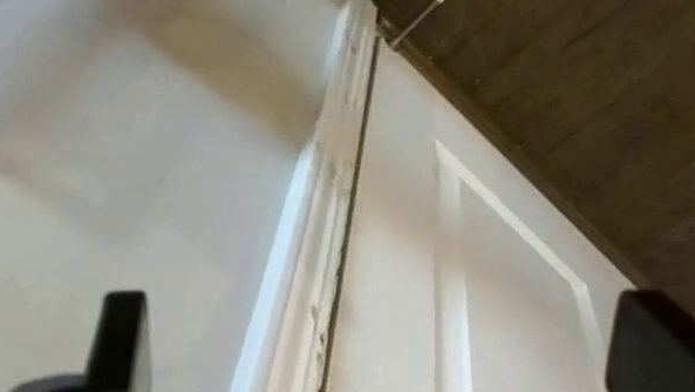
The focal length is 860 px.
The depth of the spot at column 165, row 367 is 45.5 cm.
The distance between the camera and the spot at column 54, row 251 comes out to 44.8 cm.
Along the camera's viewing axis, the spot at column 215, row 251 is 57.1 cm out.
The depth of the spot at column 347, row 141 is 88.6 cm.
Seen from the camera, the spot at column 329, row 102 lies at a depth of 90.1 cm.
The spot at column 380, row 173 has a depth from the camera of 93.8 cm.
